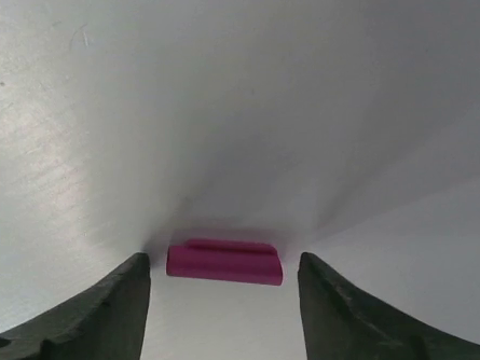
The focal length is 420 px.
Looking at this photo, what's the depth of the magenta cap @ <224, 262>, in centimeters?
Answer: 14.7 cm.
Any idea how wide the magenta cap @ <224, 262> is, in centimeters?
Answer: 1.5 cm.
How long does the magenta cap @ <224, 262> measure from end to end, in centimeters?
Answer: 4.0 cm.
